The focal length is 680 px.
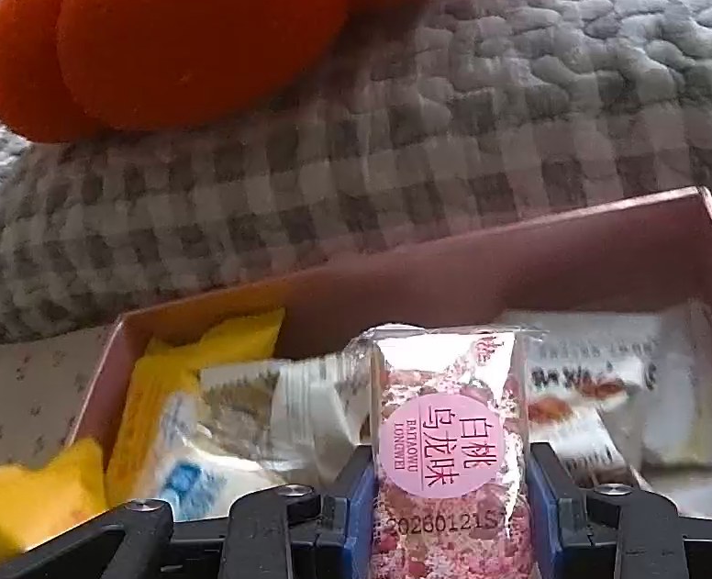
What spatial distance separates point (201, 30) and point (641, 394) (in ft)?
0.720

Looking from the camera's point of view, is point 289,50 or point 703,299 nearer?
point 703,299

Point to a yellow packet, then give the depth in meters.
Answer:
(15, 497), 0.201 meters

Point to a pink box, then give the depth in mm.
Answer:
(638, 255), 229 mm

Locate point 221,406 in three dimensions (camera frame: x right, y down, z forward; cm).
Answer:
(-4.8, 4.0, 23.5)

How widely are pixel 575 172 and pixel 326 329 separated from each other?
0.122 metres

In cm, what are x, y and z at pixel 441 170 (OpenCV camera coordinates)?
(3.6, -5.1, 28.9)

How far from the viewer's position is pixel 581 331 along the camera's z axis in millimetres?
227

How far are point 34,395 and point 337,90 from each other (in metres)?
0.246

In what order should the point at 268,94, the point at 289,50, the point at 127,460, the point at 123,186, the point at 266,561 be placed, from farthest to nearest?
the point at 123,186
the point at 268,94
the point at 289,50
the point at 127,460
the point at 266,561

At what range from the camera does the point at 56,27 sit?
0.987 feet

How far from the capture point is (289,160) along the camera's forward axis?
31.7cm

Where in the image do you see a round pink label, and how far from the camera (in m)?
[450,470], 0.126 m

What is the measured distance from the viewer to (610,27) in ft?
0.879

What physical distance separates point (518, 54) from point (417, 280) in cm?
11.2

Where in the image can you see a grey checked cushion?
[547, 75]

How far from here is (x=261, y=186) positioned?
0.323 meters

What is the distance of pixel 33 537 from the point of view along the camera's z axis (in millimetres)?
187

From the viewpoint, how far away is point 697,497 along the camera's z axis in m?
0.186

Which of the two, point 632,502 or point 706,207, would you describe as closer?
point 632,502

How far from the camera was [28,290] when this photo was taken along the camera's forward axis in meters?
0.384
